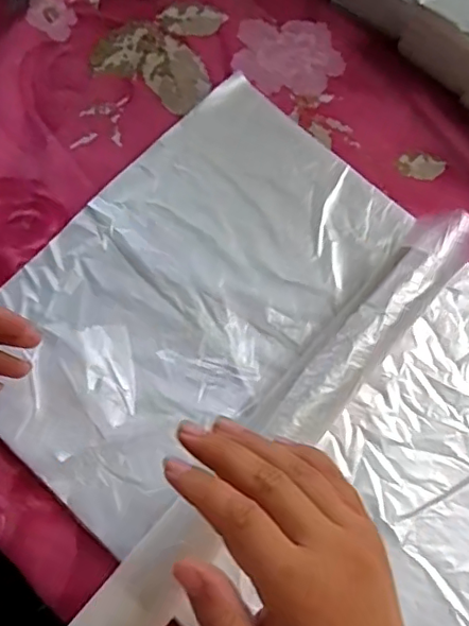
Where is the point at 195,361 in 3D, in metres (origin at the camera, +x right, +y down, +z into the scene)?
(-0.025, 0.032, 0.382)

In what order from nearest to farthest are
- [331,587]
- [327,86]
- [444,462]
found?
[331,587], [444,462], [327,86]

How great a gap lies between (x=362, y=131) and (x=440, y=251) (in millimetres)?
134

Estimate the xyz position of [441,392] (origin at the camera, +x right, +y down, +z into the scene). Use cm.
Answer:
(13.5, 5.2, 38.9)

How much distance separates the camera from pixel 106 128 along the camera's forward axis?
449mm

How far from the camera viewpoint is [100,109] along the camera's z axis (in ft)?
1.490

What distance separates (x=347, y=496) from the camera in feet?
0.804

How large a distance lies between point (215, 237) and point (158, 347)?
8.9cm

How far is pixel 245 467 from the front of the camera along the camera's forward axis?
0.239 meters

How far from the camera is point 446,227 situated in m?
0.388

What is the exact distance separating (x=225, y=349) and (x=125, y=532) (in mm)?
128

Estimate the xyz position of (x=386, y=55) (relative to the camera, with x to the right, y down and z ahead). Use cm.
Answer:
(11.9, -20.0, 48.7)

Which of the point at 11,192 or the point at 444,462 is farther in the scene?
the point at 11,192

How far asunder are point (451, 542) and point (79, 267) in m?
0.293

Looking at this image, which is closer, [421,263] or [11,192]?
[421,263]

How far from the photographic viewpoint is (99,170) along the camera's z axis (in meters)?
0.437

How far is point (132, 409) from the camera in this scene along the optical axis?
36.5 centimetres

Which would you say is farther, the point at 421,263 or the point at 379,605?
the point at 421,263

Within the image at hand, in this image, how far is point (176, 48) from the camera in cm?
47.6

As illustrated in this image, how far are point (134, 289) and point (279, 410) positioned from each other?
0.429 ft

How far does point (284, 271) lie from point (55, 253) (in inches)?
6.10

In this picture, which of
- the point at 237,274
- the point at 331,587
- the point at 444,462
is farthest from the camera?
the point at 237,274

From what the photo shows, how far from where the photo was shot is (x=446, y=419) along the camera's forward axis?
38.1 cm
